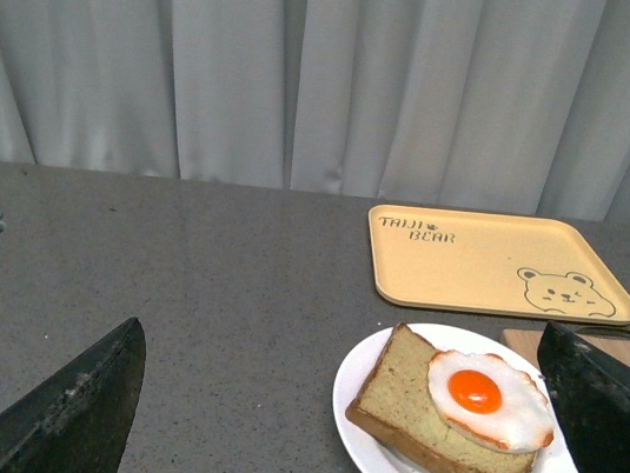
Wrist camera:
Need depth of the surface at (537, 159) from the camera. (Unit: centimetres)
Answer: 71.4
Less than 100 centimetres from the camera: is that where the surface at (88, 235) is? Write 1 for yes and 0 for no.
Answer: 1
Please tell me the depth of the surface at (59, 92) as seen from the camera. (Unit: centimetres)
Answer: 71.9
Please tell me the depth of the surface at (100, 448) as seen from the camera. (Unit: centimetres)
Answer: 7.7
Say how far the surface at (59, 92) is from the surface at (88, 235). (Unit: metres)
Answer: 0.266
